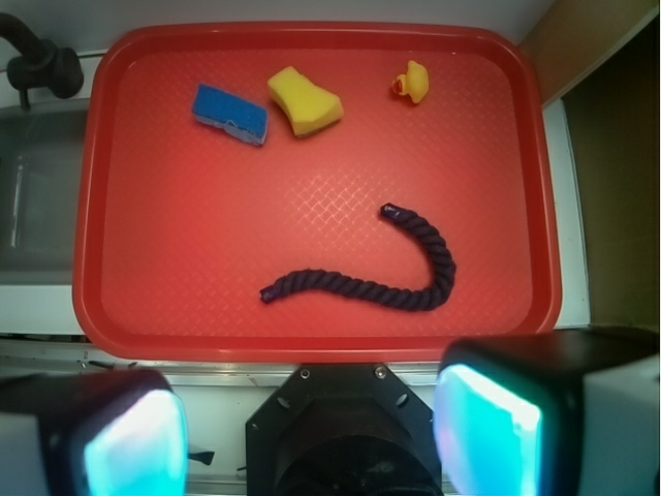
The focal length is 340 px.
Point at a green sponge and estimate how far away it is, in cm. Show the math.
Location: (304, 101)
Opposite edges: (287, 67), (324, 127)
Size in the image = sqrt((324 - 287)^2 + (127 - 67)^2) = 70 px
Actual size: about 5.7 cm
Depth = focal length * actual size / size in the image = 340 * 5.7 / 70 = 27.7 cm
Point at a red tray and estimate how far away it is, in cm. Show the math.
Location: (114, 258)
Opposite edges: (80, 192), (552, 192)
Size in the image = 552 - 80 = 472 px
Actual size: about 40.9 cm
Depth = focal length * actual size / size in the image = 340 * 40.9 / 472 = 29.5 cm
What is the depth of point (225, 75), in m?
0.31
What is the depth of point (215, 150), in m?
0.30
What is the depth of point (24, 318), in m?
0.29
